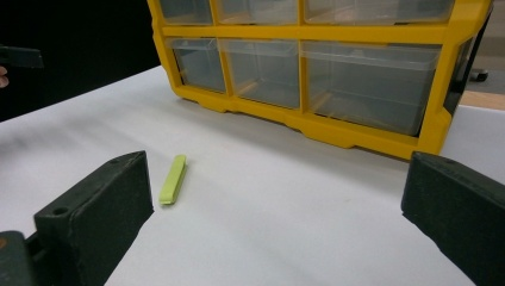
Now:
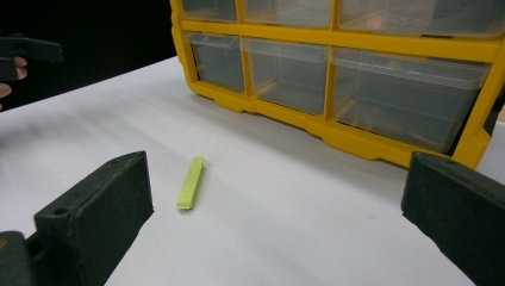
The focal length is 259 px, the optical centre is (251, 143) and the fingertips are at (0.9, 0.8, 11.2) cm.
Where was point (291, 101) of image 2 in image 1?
[270, 98]
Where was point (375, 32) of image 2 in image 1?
[340, 24]
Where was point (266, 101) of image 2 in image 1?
[246, 100]
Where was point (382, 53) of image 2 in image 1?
[346, 42]
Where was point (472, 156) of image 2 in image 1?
[436, 135]
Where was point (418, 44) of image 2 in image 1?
[377, 32]
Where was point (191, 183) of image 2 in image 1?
[173, 179]
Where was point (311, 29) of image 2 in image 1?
[282, 25]
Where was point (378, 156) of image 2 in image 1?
[353, 144]
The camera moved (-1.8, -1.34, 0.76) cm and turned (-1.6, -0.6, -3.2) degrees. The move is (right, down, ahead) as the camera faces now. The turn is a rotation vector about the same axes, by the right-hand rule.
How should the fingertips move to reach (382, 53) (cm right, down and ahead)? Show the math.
In image 1: (346, 42)
Lens distortion: small
With the camera's turn undone = (346, 42) rotated by (1.6, 0.6, 3.2) degrees = (356, 39)
Shift in x = 356 - 382 = -26 px
Pixels from centre = 356 - 251 = 105 px
Depth = (focal length * move right - pixels from centre * move ahead) / shift = (259 * (-1.8) - 105 * 0.76) / (-26) = (-466.2 - 79.8) / (-26) = -546 / (-26) = 21.0 cm
Right of the camera = (x - centre x) * depth / focal length = (382 - 251) * 21.0 / 259 = 10.6 cm
Down from the camera = (y - centre y) * depth / focal length = (53 - 143) * 21.0 / 259 = -7.3 cm
Offset = (right, down, depth) - fingertips = (10.6, -7.3, 21.0) - (0.9, 0.8, 11.2) = (9.7, -8.1, 9.8) cm
Is that point where the fingertips would close? no
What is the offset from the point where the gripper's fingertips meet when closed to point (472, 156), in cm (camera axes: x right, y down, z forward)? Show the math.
In image 1: (436, 135)
Lens distortion: small
With the camera's turn undone = (436, 135) rotated by (1.6, 0.6, 3.2) degrees = (441, 138)
Shift in x = 441 - 472 = -31 px
Pixels from centre = 441 - 251 = 190 px
Depth = (focal length * move right - pixels from centre * move ahead) / shift = (259 * (-1.8) - 190 * 0.76) / (-31) = (-466.2 - 144.4) / (-31) = -610.6 / (-31) = 19.7 cm
Right of the camera: about 17.0 cm
Down from the camera: about 1.0 cm
Offset = (right, down, depth) - fingertips = (17.0, 1.0, 19.7) - (0.9, 0.8, 11.2) = (16.1, 0.2, 8.5) cm
Is that point where the fingertips would close? no
